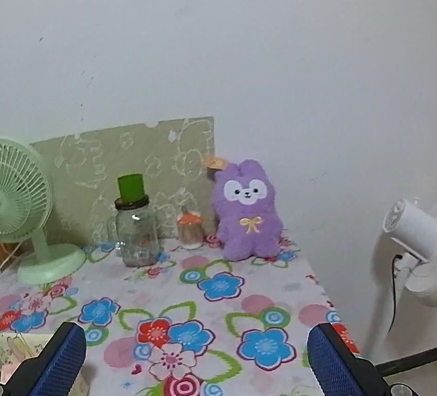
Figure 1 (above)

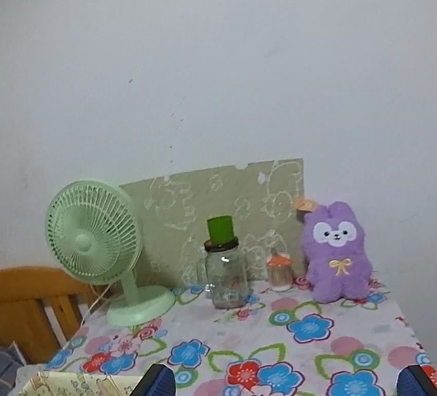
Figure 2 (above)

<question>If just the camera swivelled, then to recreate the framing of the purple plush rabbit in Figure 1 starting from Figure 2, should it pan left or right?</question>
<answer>right</answer>
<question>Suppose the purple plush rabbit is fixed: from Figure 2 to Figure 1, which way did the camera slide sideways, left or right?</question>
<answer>right</answer>
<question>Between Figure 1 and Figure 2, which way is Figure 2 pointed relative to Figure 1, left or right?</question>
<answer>left</answer>
